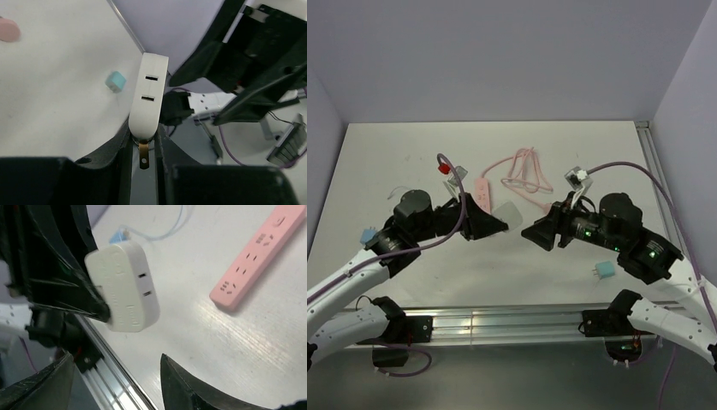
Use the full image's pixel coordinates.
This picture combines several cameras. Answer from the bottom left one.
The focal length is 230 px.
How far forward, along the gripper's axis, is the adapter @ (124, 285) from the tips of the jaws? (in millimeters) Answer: Estimated 46 mm.
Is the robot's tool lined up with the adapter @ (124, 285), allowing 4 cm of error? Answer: yep
